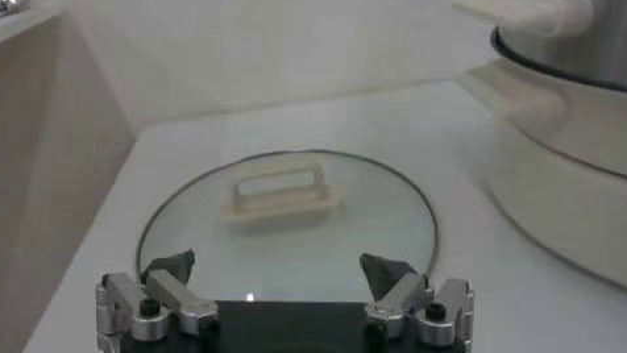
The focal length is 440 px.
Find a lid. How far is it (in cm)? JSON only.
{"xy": [278, 219], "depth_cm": 42.7}
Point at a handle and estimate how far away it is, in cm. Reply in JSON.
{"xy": [544, 12], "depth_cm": 24.6}
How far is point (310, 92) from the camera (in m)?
0.674
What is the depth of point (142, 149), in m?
0.611
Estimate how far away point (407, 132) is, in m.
0.539
